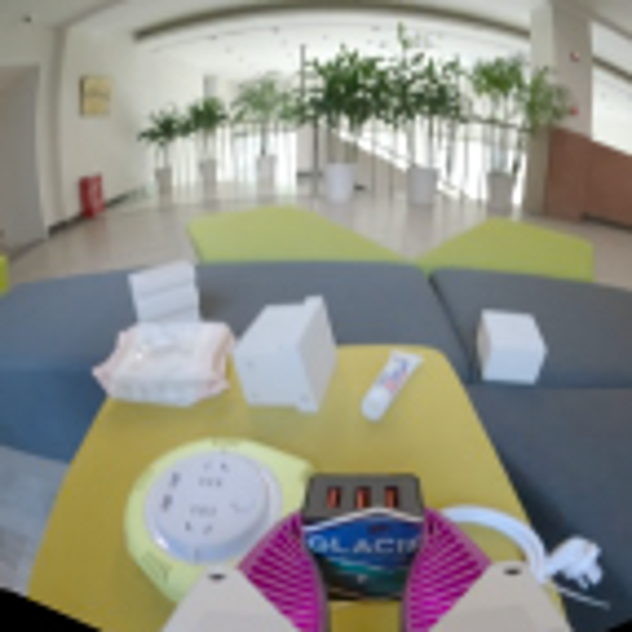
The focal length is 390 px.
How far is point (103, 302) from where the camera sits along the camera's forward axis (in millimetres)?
783

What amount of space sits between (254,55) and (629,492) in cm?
752.1

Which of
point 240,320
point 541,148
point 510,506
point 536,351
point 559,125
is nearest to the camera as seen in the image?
point 510,506

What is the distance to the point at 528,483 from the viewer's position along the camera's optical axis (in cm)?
33.4

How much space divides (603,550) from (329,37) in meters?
6.973

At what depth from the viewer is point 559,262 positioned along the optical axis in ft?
3.370

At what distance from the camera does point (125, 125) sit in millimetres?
4860

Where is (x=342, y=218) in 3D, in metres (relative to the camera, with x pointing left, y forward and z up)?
(-0.222, 3.357, 0.867)

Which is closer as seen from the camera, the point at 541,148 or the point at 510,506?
the point at 510,506

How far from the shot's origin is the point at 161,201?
4.911m

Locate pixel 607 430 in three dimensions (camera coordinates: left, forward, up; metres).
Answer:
(-0.372, 0.375, -0.140)

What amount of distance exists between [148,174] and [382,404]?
663.7 centimetres

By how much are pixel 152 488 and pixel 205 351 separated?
193 mm

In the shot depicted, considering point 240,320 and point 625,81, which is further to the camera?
point 625,81

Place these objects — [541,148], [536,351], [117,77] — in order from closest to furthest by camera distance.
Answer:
[536,351] → [541,148] → [117,77]

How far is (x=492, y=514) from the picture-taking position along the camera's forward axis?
0.797 ft

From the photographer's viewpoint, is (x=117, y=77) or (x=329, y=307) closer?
(x=329, y=307)

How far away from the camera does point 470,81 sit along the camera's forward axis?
10.824 ft

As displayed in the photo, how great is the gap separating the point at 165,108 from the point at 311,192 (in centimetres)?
362.9

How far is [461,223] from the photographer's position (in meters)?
3.329

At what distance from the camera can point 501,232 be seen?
4.221ft

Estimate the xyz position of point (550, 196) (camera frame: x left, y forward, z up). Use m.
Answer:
(-2.769, 3.897, 1.526)

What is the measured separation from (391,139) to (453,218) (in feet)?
5.632
